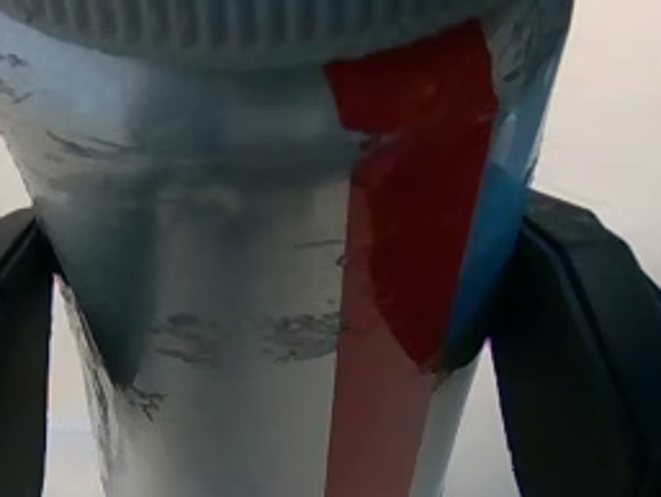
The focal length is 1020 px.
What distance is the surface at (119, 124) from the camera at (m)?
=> 0.080 m.
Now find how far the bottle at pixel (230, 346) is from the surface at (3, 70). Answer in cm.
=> 3.6 cm.
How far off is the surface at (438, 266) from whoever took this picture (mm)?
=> 99 mm.
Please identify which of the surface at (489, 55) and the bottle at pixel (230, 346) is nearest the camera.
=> The surface at (489, 55).
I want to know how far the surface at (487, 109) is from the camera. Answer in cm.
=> 8.5 cm.
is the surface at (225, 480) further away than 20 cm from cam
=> No.
